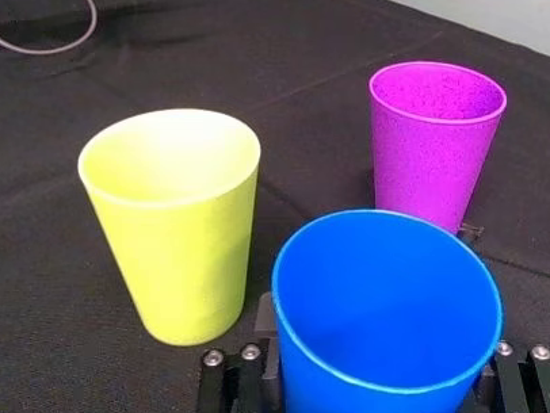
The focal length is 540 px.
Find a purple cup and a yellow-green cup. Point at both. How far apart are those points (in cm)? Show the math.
Purple cup: pixel (436, 179), depth ~ 24.2 cm
Yellow-green cup: pixel (168, 176), depth ~ 22.3 cm
Difference in the image plane ~ 11.5 cm
Depth difference = 24.2 - 22.3 = 1.9 cm
Straight-line distance = sqrt(difference in the image plane**2 + depth difference**2) = sqrt(11.5**2 + 1.9**2) = 11.7 cm
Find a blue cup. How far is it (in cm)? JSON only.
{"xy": [389, 308], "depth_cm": 17.8}
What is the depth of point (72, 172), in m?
0.32
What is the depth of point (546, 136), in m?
0.38
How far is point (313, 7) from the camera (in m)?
0.60
